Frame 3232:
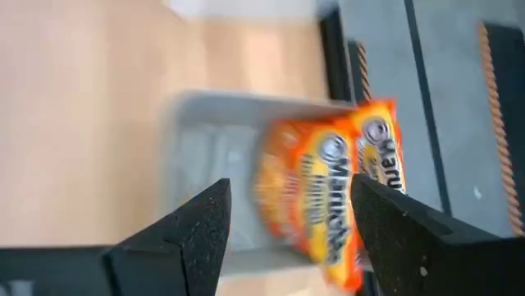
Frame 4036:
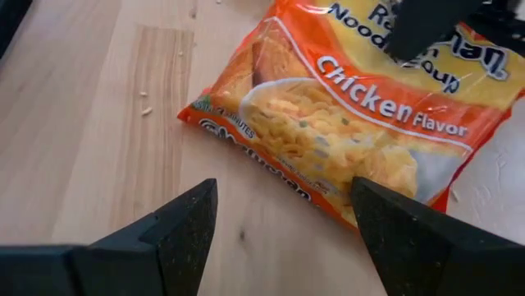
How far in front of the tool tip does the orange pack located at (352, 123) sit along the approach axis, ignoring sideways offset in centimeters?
Roughly 1.0cm.
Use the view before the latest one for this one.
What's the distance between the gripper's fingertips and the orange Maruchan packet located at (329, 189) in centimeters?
Roughly 11.6cm.
